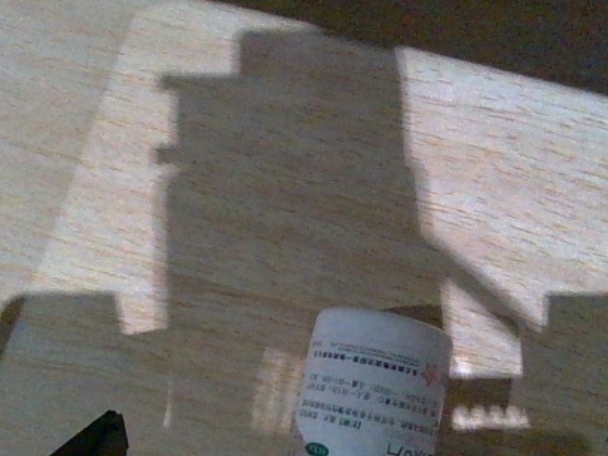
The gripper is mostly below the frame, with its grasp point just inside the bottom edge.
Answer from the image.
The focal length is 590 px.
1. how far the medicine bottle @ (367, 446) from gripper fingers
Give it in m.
0.012
